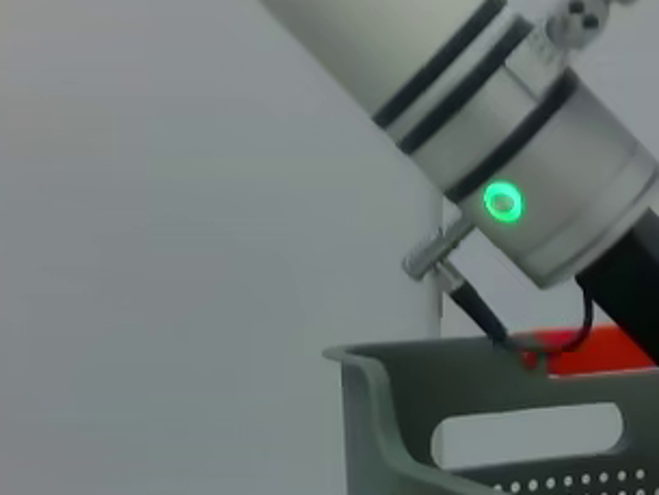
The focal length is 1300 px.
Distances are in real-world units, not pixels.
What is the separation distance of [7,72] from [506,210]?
469 mm

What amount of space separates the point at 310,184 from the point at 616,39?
0.805ft

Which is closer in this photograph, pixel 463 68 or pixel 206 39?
pixel 463 68

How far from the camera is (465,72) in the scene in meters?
0.492

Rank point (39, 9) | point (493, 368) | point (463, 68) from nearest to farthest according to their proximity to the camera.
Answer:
point (463, 68), point (493, 368), point (39, 9)

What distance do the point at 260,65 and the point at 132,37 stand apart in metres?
0.090

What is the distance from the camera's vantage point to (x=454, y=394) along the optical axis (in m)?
0.616

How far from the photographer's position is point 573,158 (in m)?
0.493

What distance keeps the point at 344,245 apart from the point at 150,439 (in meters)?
0.198

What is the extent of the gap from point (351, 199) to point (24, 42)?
0.250m

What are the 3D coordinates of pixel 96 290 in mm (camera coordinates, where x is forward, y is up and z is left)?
(891, -29, 160)

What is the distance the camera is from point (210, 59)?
912mm

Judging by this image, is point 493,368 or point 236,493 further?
point 236,493

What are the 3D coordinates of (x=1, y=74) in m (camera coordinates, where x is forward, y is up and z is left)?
(0.867, 0.113, 0.215)

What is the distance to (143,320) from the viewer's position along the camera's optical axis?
0.902 metres

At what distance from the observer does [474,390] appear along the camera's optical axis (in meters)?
0.622

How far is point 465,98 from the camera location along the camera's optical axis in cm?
49.5

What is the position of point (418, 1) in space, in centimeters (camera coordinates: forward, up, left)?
(49.7, 9.1, -3.3)

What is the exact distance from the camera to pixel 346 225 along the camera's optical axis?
950mm

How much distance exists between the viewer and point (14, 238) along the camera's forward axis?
87.3 cm

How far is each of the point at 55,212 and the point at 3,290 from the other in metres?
0.063

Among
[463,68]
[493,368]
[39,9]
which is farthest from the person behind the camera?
[39,9]

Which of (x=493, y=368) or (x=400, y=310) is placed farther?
(x=400, y=310)
